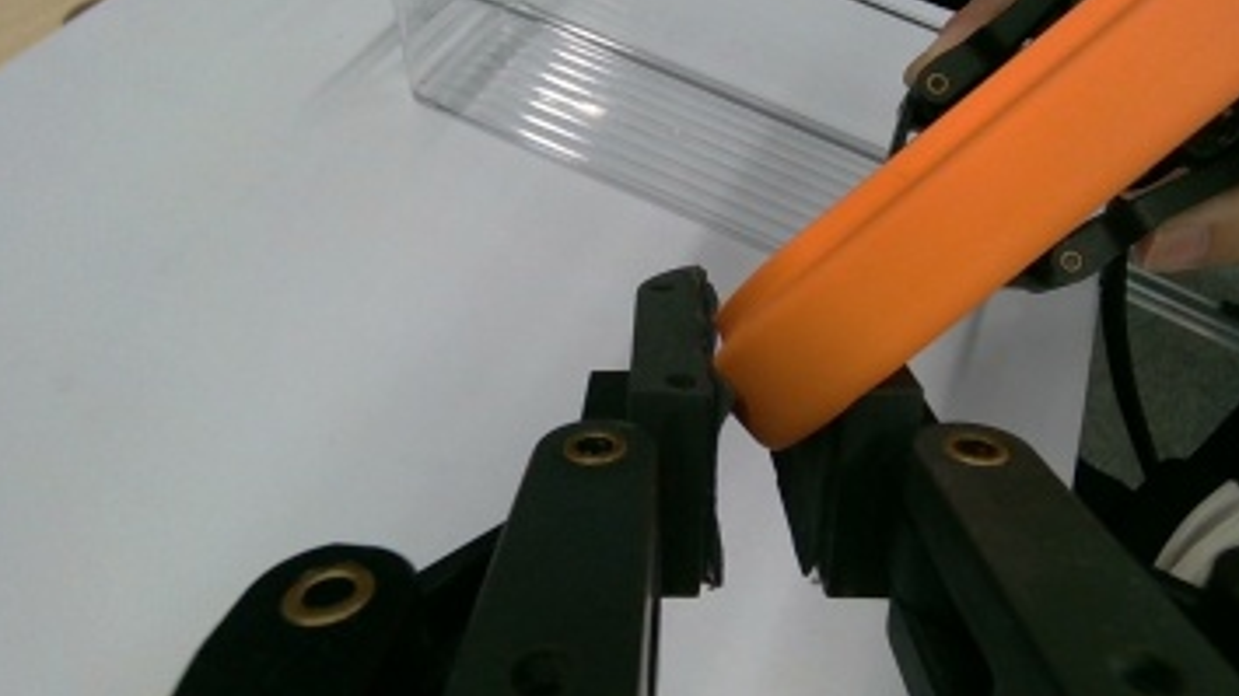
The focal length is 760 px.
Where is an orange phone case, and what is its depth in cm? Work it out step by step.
Location: (988, 180)
Endpoints: (995, 76), (1097, 204)
Size in pixels = √((1097 − 995)² + (204 − 76)²) = 164 px
Physical size ≈ 1.8 cm
Distance from the camera = focal length × physical size ÷ size in pixels = 760 × 1.8 ÷ 164 = 8.3 cm
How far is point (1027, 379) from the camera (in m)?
0.329
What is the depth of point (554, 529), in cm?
6.5
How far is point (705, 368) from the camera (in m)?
0.090
